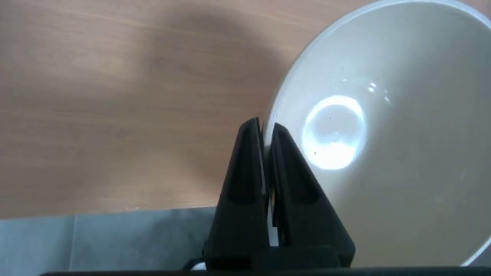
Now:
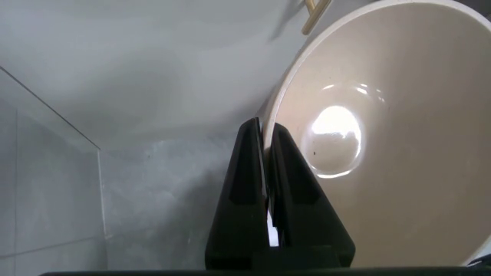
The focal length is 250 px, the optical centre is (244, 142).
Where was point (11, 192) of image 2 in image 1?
out of view
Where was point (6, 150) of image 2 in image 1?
out of view
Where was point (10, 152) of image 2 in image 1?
out of view
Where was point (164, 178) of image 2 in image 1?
[131, 214]
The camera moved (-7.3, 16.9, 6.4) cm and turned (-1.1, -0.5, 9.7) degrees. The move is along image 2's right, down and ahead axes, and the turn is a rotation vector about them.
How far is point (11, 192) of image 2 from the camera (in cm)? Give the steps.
In image 1: out of view, so can't triangulate
Estimated depth ≈ 31.3 cm
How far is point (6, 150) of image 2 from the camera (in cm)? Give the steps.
In image 1: out of view, so can't triangulate
Estimated depth ≈ 31.4 cm
